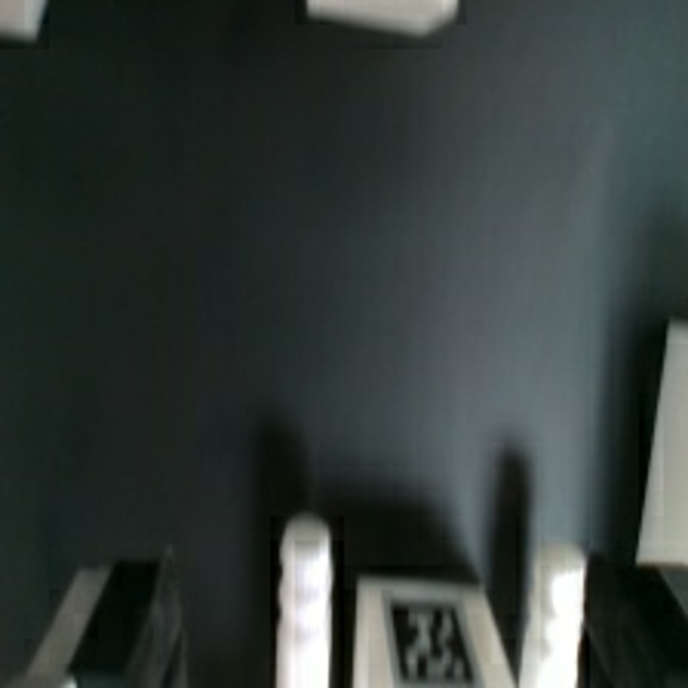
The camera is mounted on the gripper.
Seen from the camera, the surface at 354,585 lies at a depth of 14.9 centimetres.
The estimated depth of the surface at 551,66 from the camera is 13.0 centimetres.
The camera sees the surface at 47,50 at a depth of 12.1 centimetres.
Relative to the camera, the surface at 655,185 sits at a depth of 13.7 centimetres.
